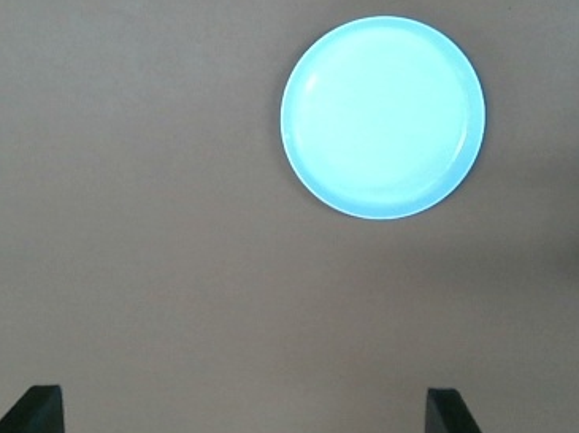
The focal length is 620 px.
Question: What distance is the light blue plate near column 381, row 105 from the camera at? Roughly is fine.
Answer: Around 575 mm.

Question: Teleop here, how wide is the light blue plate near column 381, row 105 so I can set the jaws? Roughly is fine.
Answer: Around 186 mm.

